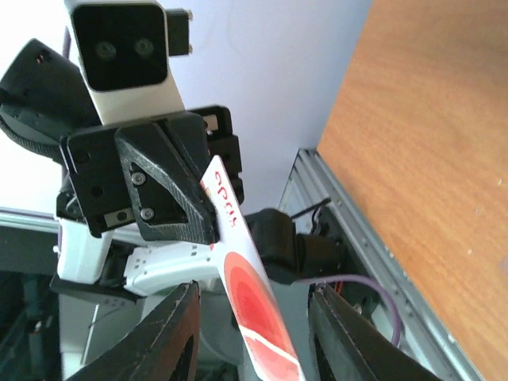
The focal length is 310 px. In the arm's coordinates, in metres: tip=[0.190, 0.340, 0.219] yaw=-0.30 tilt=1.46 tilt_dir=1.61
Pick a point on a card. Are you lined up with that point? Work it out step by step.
Card: at (235, 257)
Going straight down, the gripper lands at: (261, 300)
Offset right in the image ~ -0.005 m
Offset up in the image ~ 0.017 m
Image right, in the arm's axes = (cos(yaw), sin(yaw)) = (cos(-0.30), sin(-0.30)) = (0.955, -0.296)
Image up, in the arm's axes = (-sin(yaw), cos(yaw)) = (0.296, 0.955)
Move = offset right * image right + offset up * image up = -0.005 * (0.955, -0.296) + 0.017 * (0.296, 0.955) = (0.000, 0.018) m
Goal = tip + move = (0.190, 0.340) + (0.000, 0.018) = (0.190, 0.358) m
Length of the move = sqrt(0.000**2 + 0.018**2) = 0.018 m
Lined up (within 0.02 m)? 0.018 < 0.02, so yes
